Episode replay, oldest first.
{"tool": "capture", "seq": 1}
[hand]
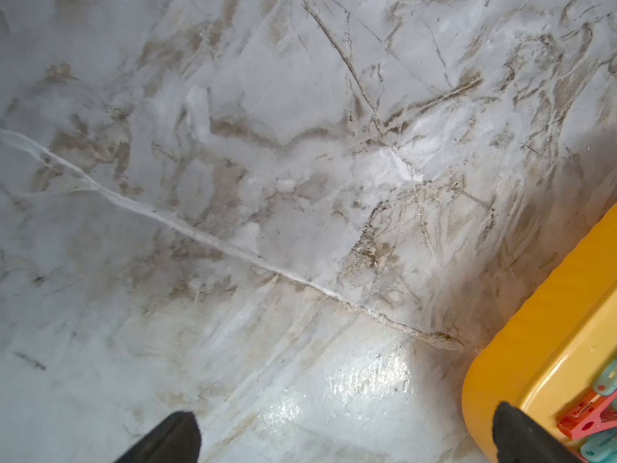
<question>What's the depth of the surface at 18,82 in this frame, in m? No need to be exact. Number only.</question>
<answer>0.18</answer>
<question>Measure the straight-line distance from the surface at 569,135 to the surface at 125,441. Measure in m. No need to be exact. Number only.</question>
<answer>0.34</answer>
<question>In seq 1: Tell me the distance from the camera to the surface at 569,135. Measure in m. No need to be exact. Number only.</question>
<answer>0.21</answer>
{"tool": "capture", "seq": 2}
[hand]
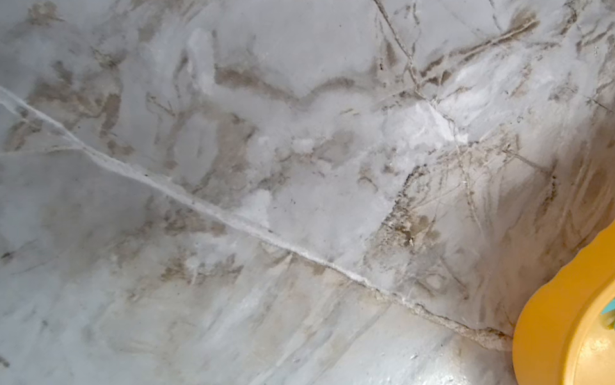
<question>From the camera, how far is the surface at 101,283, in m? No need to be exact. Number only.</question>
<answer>0.22</answer>
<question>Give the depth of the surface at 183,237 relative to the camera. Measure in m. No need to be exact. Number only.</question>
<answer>0.22</answer>
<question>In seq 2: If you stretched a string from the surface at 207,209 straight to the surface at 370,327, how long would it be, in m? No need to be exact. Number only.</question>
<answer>0.10</answer>
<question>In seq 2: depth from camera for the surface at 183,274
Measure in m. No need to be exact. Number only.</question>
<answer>0.22</answer>
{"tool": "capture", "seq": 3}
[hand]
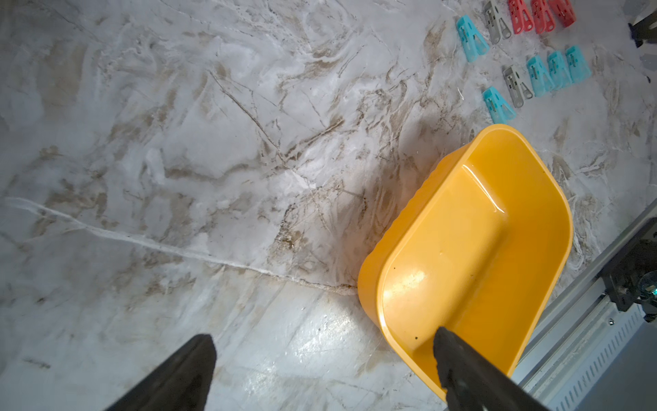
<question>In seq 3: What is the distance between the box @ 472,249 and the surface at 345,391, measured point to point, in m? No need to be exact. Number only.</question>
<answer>0.22</answer>
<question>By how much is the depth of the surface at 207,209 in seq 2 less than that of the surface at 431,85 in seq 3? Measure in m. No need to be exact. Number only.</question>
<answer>0.08</answer>
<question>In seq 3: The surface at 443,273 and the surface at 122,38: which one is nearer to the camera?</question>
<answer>surface at 122,38</answer>
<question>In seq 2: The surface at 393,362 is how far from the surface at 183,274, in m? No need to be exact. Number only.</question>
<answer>0.12</answer>
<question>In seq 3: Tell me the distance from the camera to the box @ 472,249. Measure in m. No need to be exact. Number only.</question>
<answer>0.29</answer>
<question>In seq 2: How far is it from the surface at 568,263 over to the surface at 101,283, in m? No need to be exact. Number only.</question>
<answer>0.24</answer>
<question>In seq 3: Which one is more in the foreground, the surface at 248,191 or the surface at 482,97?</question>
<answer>surface at 248,191</answer>
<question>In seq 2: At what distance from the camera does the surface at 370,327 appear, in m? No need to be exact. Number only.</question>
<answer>0.22</answer>
